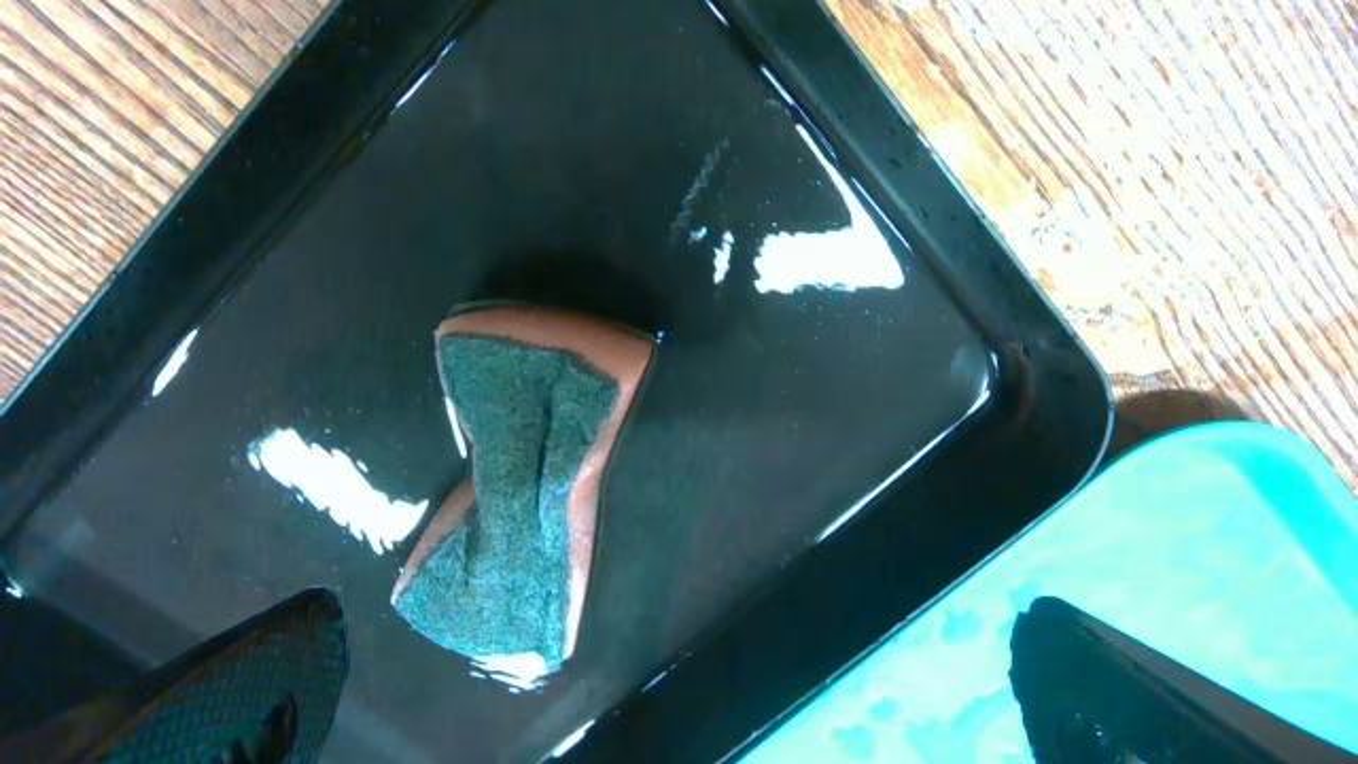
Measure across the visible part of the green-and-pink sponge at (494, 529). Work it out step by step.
Real span ≈ 9.6 cm
Edges: (461, 655), (553, 311)
Apparent span = √((553 − 461)² + (655 − 311)²) = 356 px
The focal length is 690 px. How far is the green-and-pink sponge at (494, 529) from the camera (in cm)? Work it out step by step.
Depth = focal length × real span / apparent span = 690 × 9.6 / 356 = 18.6 cm
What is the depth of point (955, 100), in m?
0.176
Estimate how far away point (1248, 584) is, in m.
0.231
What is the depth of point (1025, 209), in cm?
18.7
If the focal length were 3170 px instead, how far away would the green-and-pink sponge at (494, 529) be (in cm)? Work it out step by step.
Depth = focal length × real span / apparent span = 3170 × 9.6 / 356 = 85.5 cm
